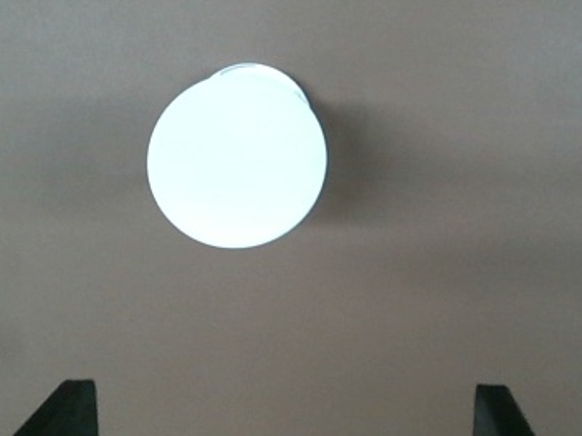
- distance from camera to point (443, 190), in meters? Return JSON.
- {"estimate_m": 0.645}
- Calculate the distance from point (443, 190) to point (9, 265). Report lengths in meters. Return JSON.
- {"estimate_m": 0.448}
- Give an estimate of the distance between point (443, 393) and point (27, 377). Report lengths in meters. Return JSON.
- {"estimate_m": 0.439}
- i need the depth for point (564, 177)
Report lengths in meters. Return JSON.
- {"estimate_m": 0.641}
- I need to know: is point (523, 202) over 0.4 m from the camera? Return JSON.
- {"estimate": true}
- How far is point (9, 265) from me, looking through this camera, in meters? Return JSON.
- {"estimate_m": 0.668}
- Say whether point (27, 377) is located less than 0.4 m from the camera that shot this. Return JSON.
- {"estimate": false}
